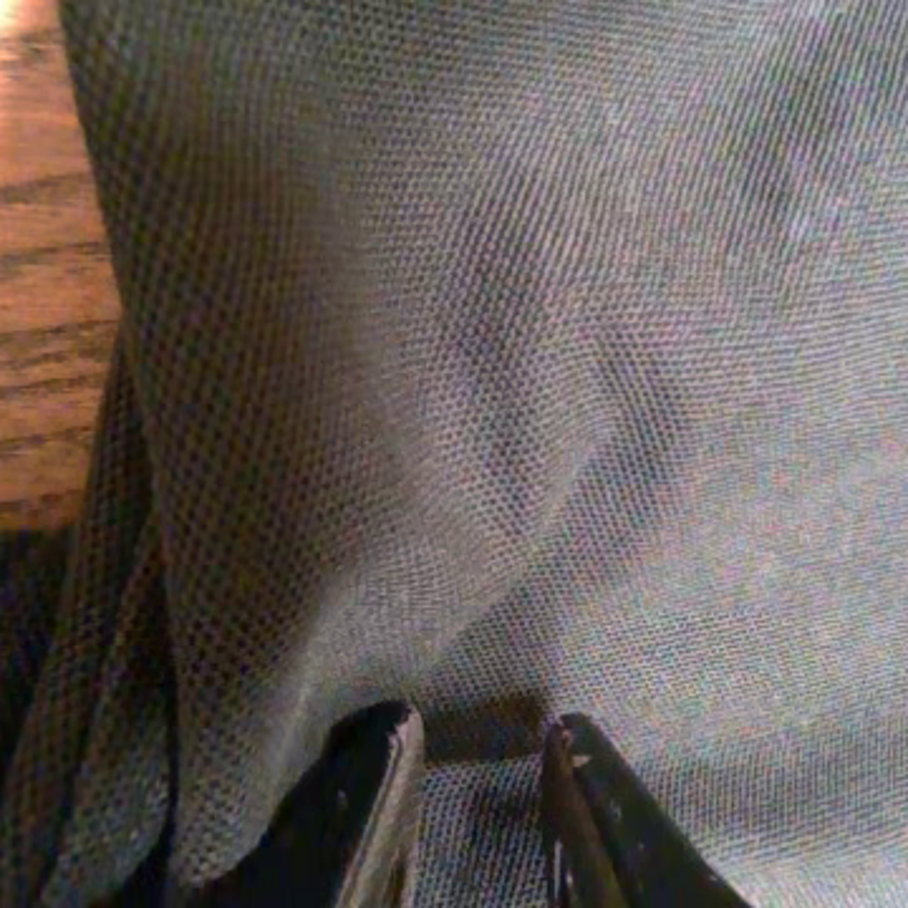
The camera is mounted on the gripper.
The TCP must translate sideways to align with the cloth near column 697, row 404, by 2.6 cm to the right.
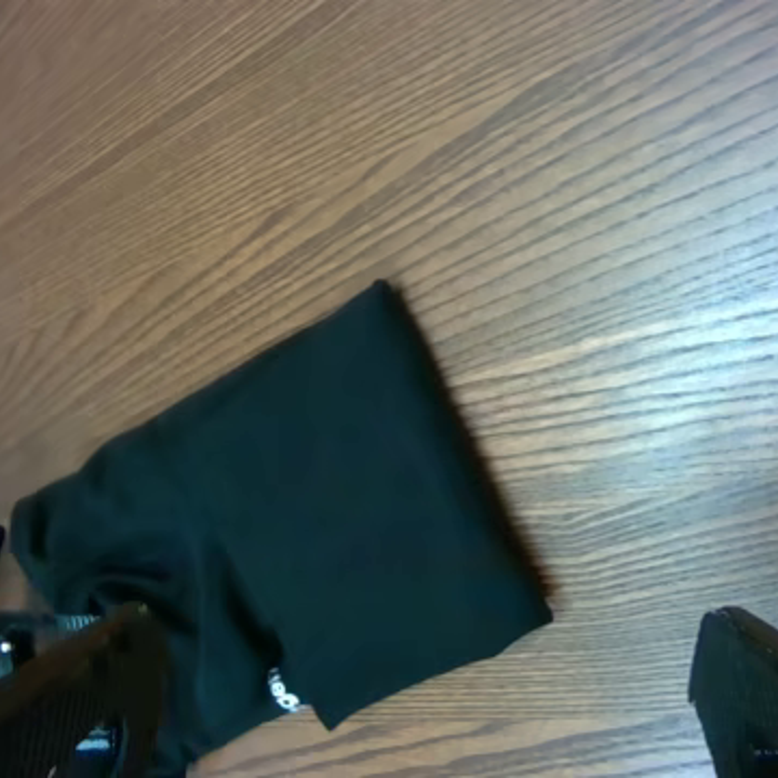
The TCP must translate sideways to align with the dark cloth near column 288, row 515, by 7.5 cm to the left.
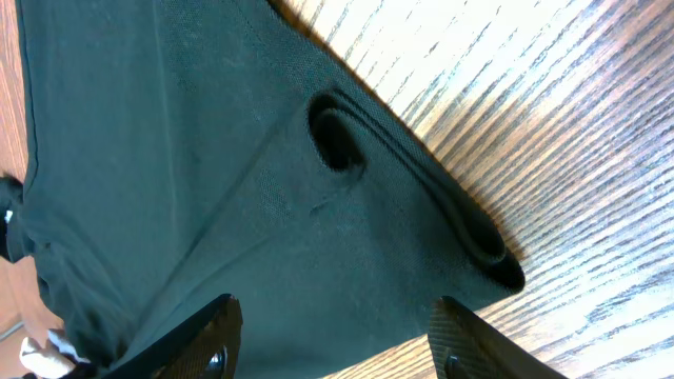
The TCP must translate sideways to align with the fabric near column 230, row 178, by 5.6 cm to the left.
